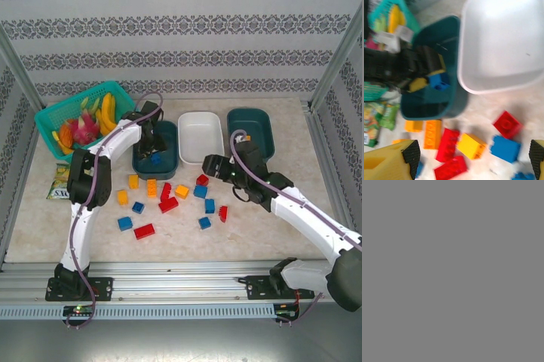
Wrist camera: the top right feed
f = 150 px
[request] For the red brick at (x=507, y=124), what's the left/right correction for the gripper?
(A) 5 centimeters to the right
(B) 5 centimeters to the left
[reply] (A) 5 centimeters to the right
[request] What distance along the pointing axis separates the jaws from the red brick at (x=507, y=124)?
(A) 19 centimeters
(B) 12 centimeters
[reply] (B) 12 centimeters
